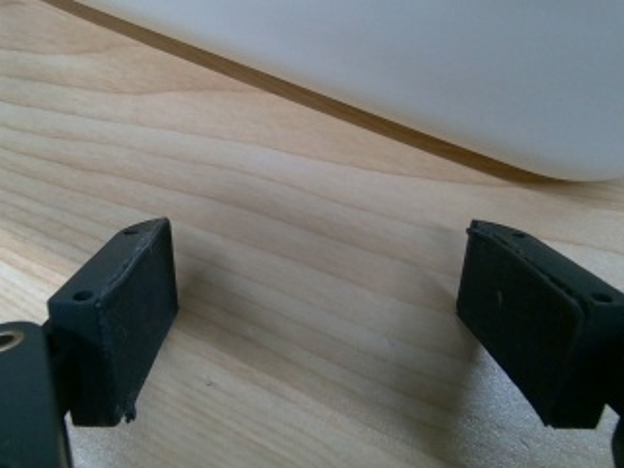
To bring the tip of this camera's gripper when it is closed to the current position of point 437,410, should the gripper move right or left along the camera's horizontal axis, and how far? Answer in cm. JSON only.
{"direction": "right", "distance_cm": 2.7}

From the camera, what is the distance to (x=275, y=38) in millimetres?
112

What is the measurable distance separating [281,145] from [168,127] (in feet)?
0.118

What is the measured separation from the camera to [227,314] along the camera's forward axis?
0.338 feet

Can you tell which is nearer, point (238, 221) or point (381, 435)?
point (381, 435)

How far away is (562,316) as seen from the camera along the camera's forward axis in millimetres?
67

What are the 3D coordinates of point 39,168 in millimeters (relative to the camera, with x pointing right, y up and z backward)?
(-80, 19, -119)

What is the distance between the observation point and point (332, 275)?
0.360 feet

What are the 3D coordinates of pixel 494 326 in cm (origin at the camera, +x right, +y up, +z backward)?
(3.5, -1.8, -8.3)

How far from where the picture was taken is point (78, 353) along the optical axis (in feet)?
0.200

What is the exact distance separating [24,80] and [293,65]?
93 millimetres

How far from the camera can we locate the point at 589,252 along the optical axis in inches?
4.64

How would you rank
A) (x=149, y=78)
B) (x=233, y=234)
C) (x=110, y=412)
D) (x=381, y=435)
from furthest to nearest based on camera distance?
(x=149, y=78)
(x=233, y=234)
(x=381, y=435)
(x=110, y=412)

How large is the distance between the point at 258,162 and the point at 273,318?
1.87 inches

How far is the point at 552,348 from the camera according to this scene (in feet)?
0.227

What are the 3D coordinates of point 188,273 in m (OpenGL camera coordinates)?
(-0.032, -0.010, -0.107)

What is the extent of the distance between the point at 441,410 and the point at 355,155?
72 mm

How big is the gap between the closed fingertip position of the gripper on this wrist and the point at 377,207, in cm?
2.3

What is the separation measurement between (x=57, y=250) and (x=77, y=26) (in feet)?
0.303

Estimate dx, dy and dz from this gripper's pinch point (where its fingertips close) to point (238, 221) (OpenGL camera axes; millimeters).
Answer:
(-21, 10, -3)

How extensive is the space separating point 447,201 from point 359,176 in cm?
2.6

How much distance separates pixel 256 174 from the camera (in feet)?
0.403

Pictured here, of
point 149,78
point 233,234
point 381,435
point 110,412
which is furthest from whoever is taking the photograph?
point 149,78

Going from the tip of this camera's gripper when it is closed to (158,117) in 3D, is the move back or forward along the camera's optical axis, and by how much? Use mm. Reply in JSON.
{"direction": "forward", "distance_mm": 18}

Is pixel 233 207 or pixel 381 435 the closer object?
pixel 381 435

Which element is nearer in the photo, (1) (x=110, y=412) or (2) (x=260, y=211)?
(1) (x=110, y=412)

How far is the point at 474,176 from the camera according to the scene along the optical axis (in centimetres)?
12.7
